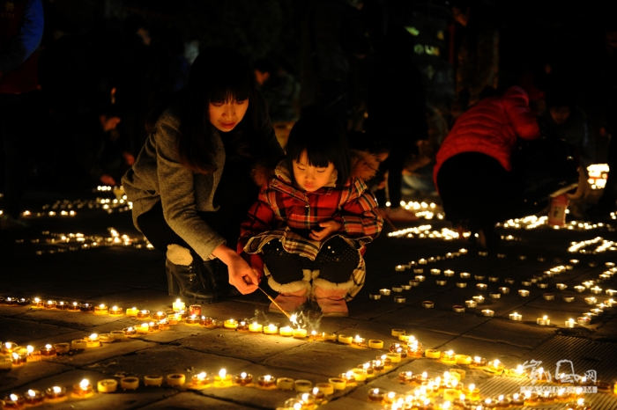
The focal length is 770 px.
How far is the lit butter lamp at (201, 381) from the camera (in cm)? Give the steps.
Endpoints: (190, 381), (210, 381)
True size ≈ 7.3 cm
Size in the image = 210 − 190 = 20 px
Depth = focal length × true size / size in the image = 770 × 7.3 / 20 = 281.1 cm
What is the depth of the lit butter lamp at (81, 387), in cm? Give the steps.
Endpoints: (71, 393), (94, 393)
True size ≈ 8.3 cm
Size in the image = 94 − 71 = 23 px
Depth = focal length × true size / size in the image = 770 × 8.3 / 23 = 277.9 cm
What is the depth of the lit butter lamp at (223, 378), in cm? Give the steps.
Endpoints: (213, 379), (232, 379)
True size ≈ 7.0 cm
Size in the image = 232 − 213 = 19 px
Depth = focal length × true size / size in the image = 770 × 7.0 / 19 = 283.7 cm
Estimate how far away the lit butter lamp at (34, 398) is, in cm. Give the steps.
Endpoints: (24, 397), (44, 397)
True size ≈ 6.9 cm
Size in the image = 44 − 24 = 20 px
Depth = focal length × true size / size in the image = 770 × 6.9 / 20 = 265.6 cm
